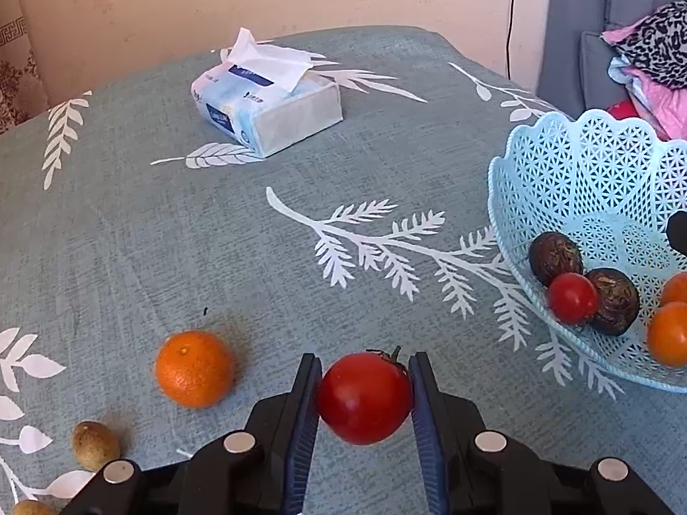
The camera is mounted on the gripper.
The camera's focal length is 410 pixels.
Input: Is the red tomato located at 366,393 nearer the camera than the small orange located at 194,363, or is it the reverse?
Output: red tomato
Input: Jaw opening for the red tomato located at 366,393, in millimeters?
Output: 26
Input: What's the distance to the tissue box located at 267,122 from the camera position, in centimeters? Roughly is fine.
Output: 31
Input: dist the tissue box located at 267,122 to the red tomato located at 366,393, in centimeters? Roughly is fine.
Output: 26
